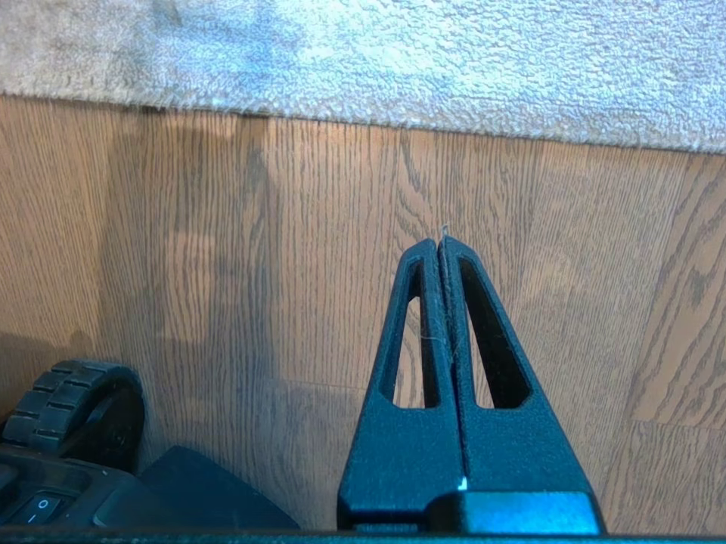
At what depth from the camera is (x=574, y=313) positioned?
1.483ft

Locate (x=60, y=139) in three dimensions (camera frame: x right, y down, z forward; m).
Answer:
(-0.291, -0.128, 0.493)

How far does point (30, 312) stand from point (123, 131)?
236 millimetres

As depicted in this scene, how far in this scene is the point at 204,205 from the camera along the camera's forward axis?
488mm

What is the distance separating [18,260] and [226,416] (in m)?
0.274

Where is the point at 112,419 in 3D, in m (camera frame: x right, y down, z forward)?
(-0.247, 0.147, 0.501)

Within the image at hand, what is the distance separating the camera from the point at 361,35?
411 mm

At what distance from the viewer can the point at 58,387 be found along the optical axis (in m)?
0.464

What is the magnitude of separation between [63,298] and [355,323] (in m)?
0.319

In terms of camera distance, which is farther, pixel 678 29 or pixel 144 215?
pixel 144 215

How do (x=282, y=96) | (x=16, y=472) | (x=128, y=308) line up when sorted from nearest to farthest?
(x=16, y=472), (x=282, y=96), (x=128, y=308)

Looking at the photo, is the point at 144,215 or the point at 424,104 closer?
the point at 424,104

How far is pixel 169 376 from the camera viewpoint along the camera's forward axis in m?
0.554

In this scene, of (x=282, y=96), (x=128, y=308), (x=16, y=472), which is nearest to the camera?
(x=16, y=472)

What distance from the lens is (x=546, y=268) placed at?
0.445 metres

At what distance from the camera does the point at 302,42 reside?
1.380 ft

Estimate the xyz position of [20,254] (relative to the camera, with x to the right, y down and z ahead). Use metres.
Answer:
(-0.358, -0.018, 0.538)

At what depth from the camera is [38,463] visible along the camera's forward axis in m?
0.375

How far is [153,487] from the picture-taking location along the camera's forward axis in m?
0.505

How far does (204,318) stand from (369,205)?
0.705 ft

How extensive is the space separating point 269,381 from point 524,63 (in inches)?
15.70

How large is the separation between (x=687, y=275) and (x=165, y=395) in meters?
0.552

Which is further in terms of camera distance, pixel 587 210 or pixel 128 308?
pixel 128 308
